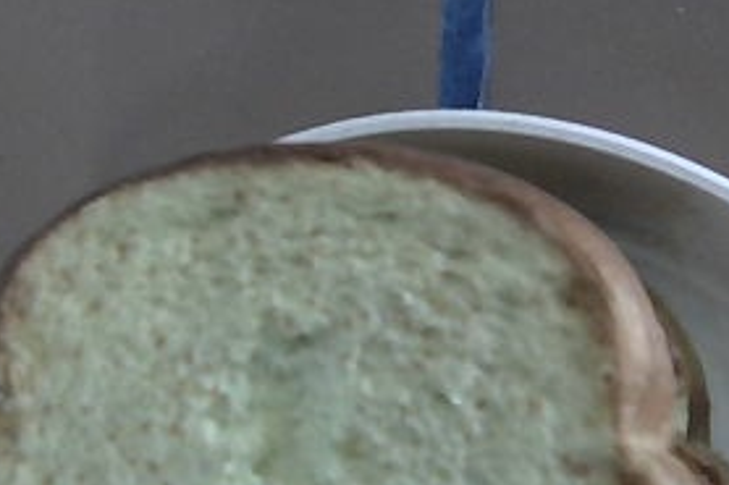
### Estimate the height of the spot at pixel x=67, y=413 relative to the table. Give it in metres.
0.072 m

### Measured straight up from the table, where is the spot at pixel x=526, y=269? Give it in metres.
0.066 m

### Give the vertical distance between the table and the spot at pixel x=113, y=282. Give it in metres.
0.070 m

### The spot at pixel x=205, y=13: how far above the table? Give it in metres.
0.000 m

